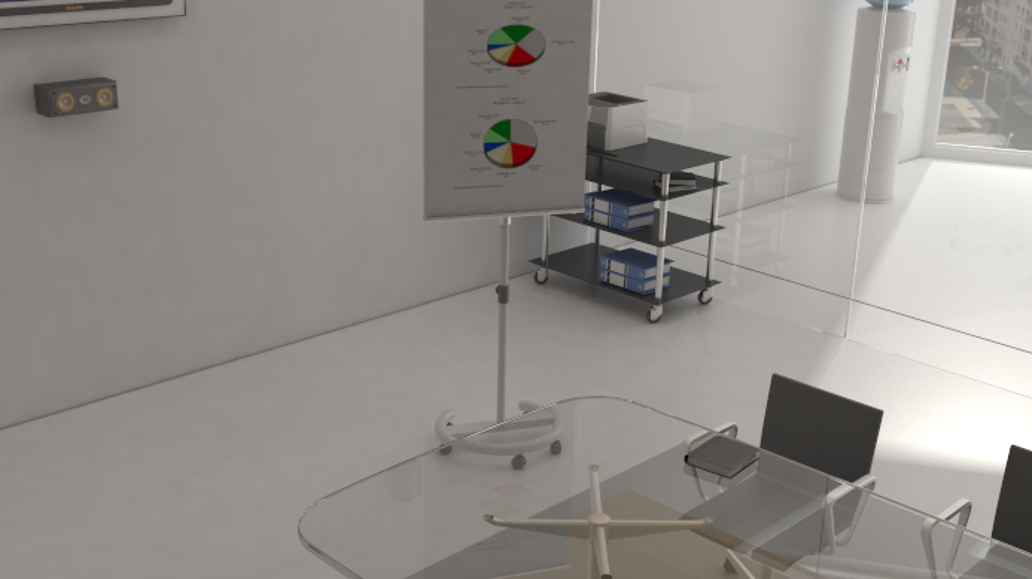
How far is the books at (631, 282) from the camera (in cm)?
732.6
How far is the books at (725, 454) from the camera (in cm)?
399.5
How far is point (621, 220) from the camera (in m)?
7.274
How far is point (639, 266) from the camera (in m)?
7.263
